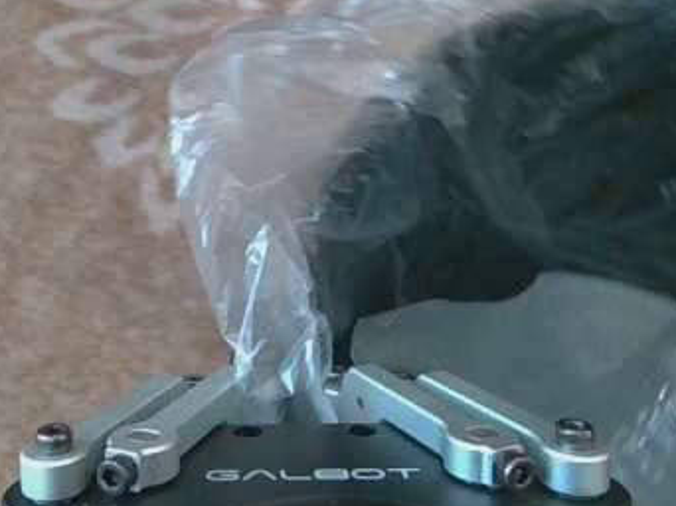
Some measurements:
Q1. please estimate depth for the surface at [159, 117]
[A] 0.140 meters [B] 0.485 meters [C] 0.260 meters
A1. [B] 0.485 meters

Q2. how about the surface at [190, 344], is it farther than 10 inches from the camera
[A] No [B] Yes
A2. [B] Yes

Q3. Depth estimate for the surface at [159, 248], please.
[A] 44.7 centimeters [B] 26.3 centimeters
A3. [A] 44.7 centimeters

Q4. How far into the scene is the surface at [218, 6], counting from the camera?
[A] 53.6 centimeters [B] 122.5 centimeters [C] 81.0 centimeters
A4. [A] 53.6 centimeters

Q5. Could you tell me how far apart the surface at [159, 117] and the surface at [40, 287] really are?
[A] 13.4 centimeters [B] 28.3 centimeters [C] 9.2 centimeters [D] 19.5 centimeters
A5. [A] 13.4 centimeters

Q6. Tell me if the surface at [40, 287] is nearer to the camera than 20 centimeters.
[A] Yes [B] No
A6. [B] No

